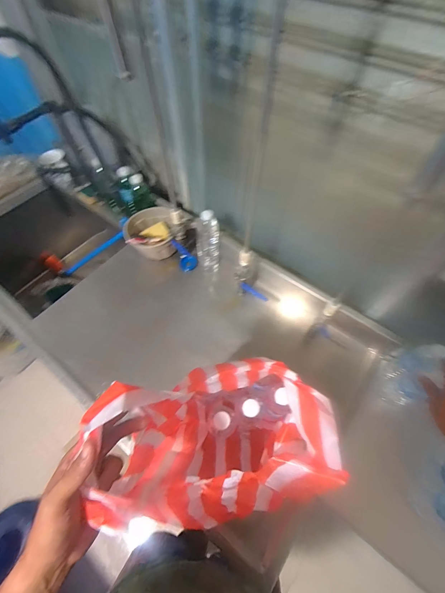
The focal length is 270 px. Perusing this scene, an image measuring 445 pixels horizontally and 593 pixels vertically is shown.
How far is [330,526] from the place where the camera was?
125.1 centimetres

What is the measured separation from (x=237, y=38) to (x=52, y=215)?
3.686 feet

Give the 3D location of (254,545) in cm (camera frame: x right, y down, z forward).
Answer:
(6.5, 51.0, 54.4)

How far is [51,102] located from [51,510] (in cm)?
97.6

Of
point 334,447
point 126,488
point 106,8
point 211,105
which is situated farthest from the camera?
point 106,8

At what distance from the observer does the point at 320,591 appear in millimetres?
1175

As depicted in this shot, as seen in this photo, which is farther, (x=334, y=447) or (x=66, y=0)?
(x=66, y=0)

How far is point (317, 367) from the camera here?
943mm

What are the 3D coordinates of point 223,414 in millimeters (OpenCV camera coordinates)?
(2, 218, 489)

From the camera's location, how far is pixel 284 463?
0.420 m

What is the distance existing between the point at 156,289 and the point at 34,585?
706mm

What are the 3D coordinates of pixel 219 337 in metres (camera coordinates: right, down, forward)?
(-0.010, 0.134, 0.869)

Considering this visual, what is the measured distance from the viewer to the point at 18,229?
1.219 meters

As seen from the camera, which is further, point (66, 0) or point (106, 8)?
point (106, 8)

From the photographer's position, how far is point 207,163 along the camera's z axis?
0.793 meters

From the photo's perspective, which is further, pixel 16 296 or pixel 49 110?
pixel 16 296

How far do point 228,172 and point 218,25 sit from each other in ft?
1.143

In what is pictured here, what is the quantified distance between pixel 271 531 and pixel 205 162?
939 mm

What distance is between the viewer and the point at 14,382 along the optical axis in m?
1.545

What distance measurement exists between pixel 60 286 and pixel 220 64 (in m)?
1.109

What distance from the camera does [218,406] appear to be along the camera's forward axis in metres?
0.676

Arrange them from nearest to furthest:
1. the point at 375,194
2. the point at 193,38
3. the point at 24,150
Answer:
the point at 193,38 → the point at 375,194 → the point at 24,150

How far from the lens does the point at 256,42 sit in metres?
0.716
